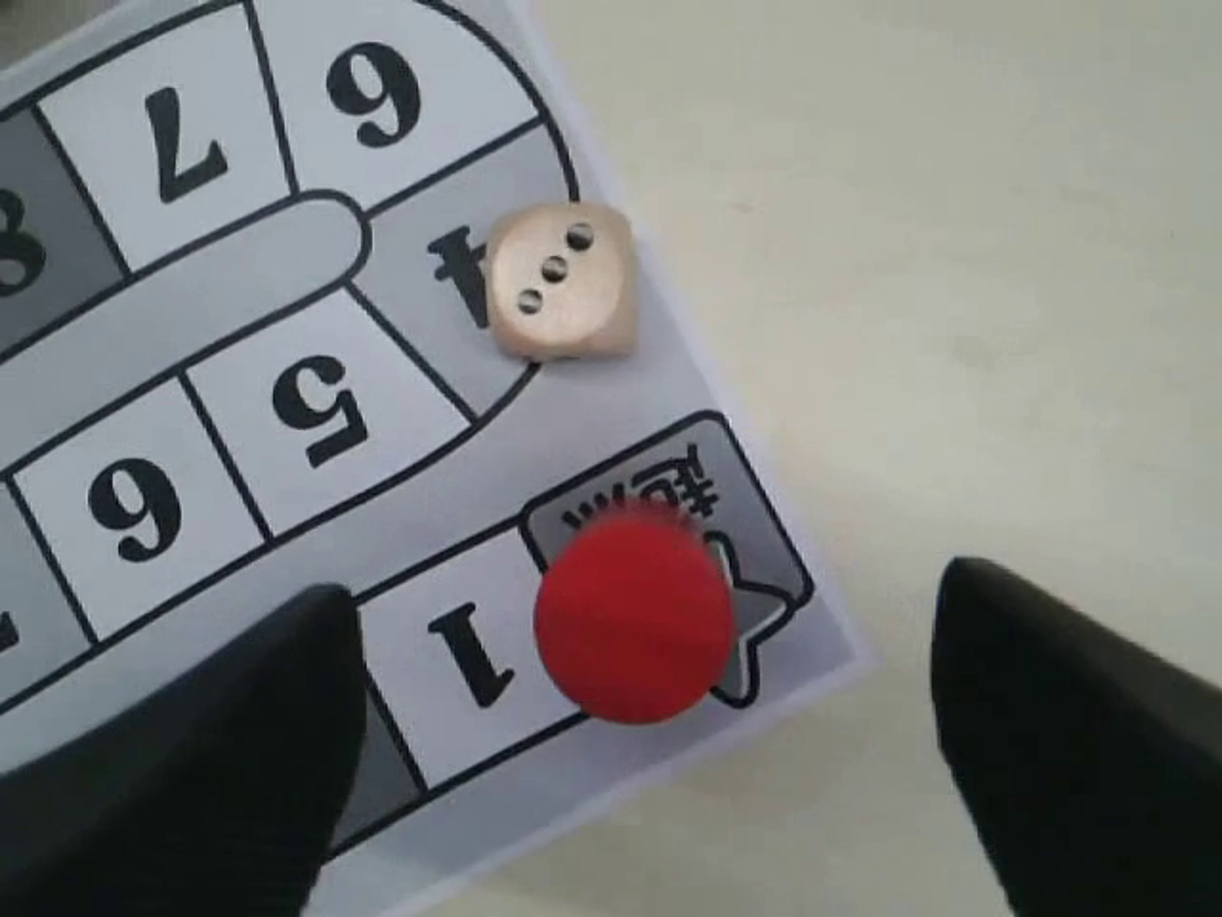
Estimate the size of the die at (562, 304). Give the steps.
Actual size ≈ 3.1 cm
Edge pixels: (559, 205), (565, 358)
Size in pixels = √((565 − 559)² + (358 − 205)²) = 153 px
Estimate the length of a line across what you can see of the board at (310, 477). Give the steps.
Actual size ≈ 21.4 cm
Edge pixels: (78, 37), (510, 855)
Size in pixels = √((510 − 78)² + (855 − 37)²) = 925 px
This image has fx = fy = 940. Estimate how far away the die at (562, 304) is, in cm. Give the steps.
Depth = focal length × actual size ÷ size in pixels = 940 × 3.1 ÷ 153 = 19.0 cm
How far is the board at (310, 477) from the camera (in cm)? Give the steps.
Depth = focal length × actual size ÷ size in pixels = 940 × 21.4 ÷ 925 = 21.7 cm
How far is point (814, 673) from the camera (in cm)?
21.5
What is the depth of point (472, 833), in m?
0.217
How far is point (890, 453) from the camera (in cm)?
21.6
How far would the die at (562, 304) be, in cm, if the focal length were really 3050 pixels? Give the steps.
Depth = focal length × actual size ÷ size in pixels = 3050 × 3.1 ÷ 153 = 61.8 cm
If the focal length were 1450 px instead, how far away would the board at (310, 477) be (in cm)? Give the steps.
Depth = focal length × actual size ÷ size in pixels = 1450 × 21.4 ÷ 925 = 33.5 cm
